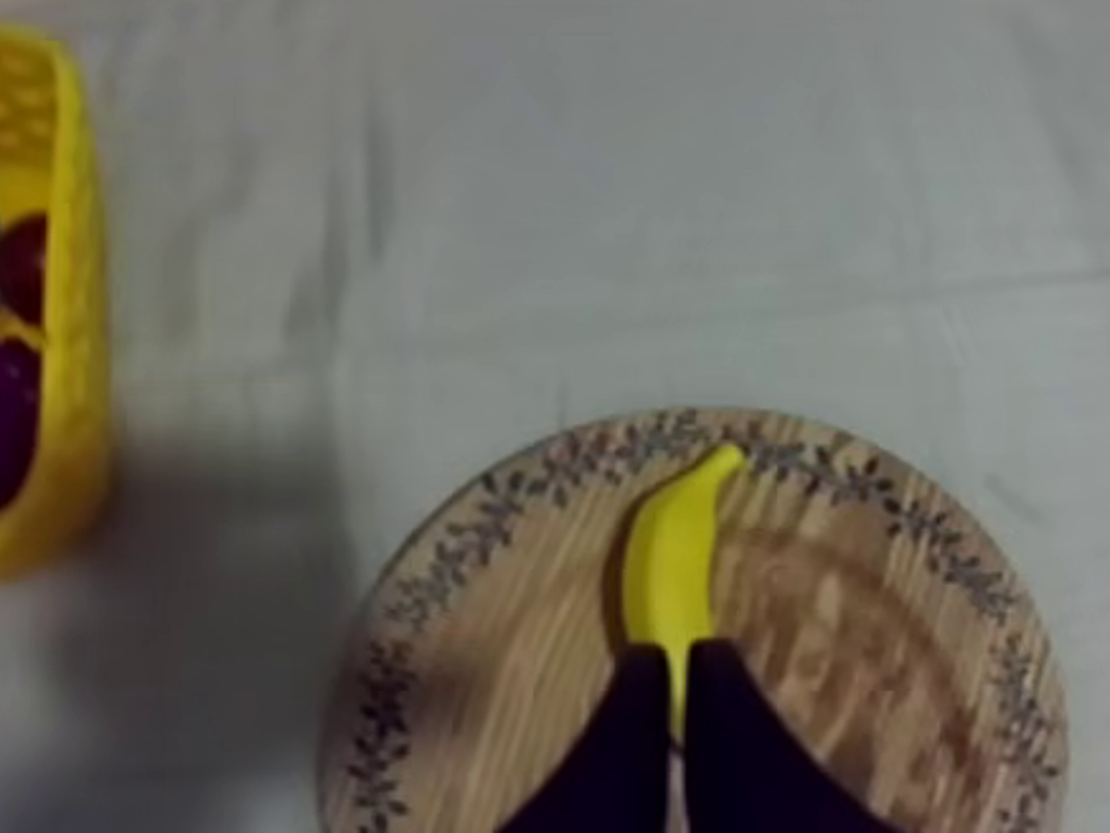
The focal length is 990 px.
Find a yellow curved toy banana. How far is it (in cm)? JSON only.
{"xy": [674, 567], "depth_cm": 40.8}
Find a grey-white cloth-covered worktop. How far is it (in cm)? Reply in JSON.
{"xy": [819, 184], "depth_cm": 50.2}
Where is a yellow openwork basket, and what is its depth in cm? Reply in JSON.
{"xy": [69, 387], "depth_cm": 30.9}
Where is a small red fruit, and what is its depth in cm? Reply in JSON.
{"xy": [26, 262], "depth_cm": 37.9}
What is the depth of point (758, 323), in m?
0.47
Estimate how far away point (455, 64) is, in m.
0.49
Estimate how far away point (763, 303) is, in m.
0.48
